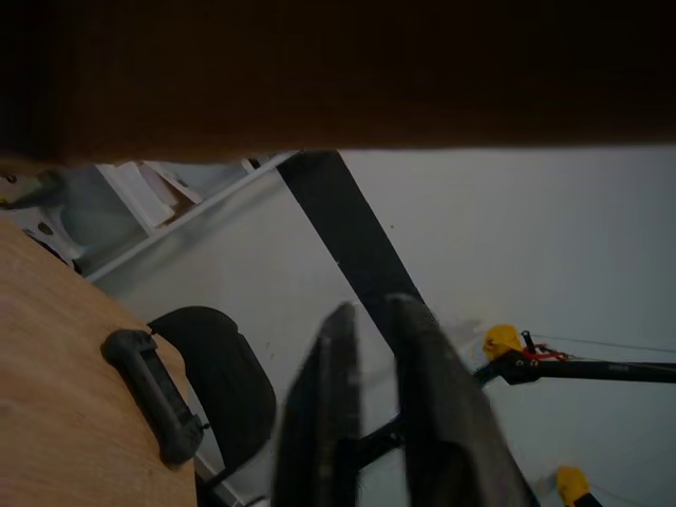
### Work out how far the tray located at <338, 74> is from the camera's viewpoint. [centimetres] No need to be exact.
7 centimetres

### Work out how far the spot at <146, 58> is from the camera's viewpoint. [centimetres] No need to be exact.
7 centimetres

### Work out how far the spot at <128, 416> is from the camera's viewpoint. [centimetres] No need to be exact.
49 centimetres

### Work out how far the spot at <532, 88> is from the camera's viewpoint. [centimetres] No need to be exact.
7 centimetres

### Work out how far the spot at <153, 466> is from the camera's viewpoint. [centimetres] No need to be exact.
48 centimetres

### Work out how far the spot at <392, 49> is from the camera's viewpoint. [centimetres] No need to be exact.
6 centimetres

